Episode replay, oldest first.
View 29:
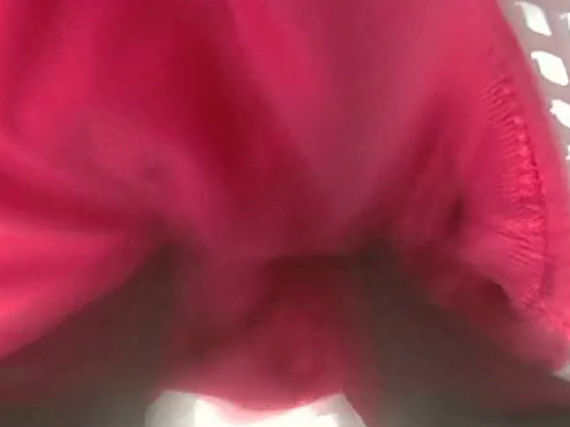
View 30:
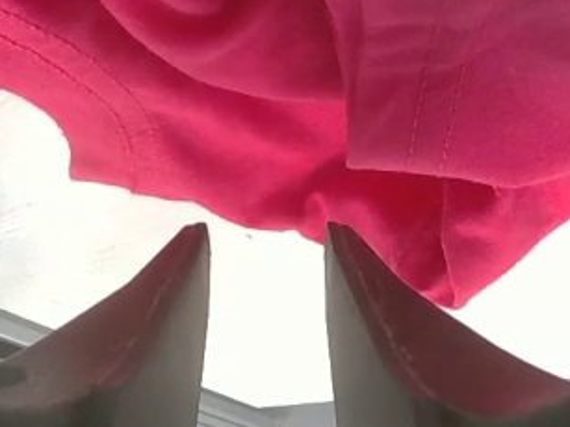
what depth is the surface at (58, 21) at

roughly 13.4cm

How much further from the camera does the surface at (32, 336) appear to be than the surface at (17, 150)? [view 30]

roughly 18.4cm

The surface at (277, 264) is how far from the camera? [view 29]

roughly 13.5cm

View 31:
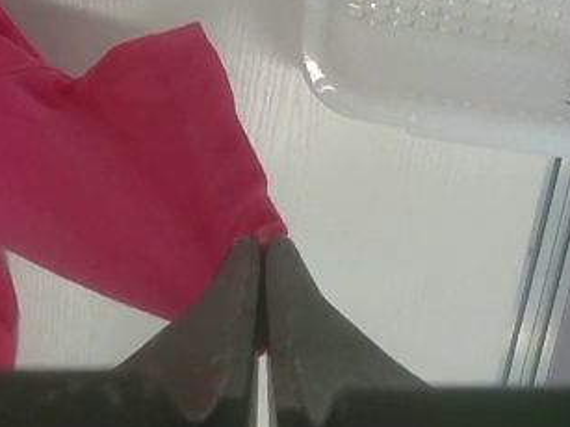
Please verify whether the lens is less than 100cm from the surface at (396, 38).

yes

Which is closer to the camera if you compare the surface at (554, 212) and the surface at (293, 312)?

the surface at (293, 312)

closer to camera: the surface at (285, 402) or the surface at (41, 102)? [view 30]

the surface at (41, 102)

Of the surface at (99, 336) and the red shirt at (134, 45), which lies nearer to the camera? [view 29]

the surface at (99, 336)

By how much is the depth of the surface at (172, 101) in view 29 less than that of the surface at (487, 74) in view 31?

34.1cm

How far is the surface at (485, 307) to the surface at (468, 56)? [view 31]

roughly 17.8cm

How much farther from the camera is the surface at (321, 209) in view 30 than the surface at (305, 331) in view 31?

13.5cm

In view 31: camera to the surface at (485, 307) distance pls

roughly 52.2cm

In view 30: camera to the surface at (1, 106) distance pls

roughly 22.1cm

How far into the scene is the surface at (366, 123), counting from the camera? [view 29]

roughly 12.1cm

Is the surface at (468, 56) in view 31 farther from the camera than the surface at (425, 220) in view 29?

yes

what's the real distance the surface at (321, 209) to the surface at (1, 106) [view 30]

roughly 10.6cm

